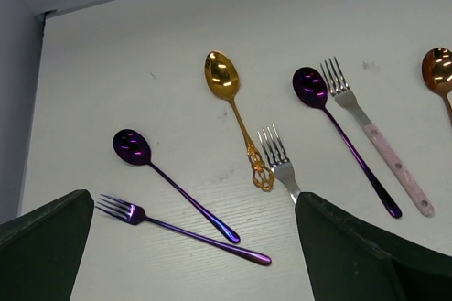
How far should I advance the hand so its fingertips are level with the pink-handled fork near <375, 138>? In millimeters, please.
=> 192 mm
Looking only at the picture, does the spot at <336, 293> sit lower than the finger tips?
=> yes
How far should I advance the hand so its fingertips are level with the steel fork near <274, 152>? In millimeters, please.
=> 194 mm
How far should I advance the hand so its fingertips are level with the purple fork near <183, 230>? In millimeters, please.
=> 114 mm
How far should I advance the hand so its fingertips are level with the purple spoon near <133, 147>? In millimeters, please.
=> 213 mm
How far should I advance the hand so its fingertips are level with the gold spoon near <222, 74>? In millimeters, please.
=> 297 mm
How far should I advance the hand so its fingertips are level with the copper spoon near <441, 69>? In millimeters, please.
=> 254 mm
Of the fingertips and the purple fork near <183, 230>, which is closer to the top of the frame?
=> the fingertips
